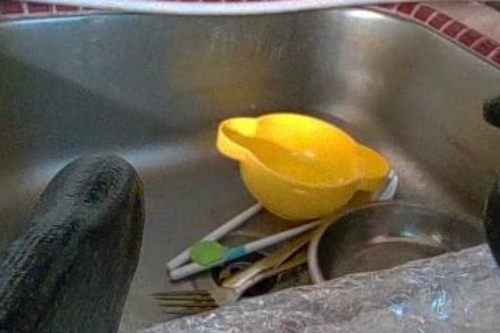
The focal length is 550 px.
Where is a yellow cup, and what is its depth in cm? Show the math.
Pixel: (303, 165)
Edge pixels: (226, 120), (350, 198)
Span in the image = sqrt((350 - 226)^2 + (198 - 120)^2) = 146 px
Real span ≈ 12.2 cm
Distance = focal length * real span / span in the image = 550 * 12.2 / 146 = 46.0 cm
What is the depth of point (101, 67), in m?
0.419
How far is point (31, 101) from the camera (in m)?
0.403
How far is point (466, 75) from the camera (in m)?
0.438
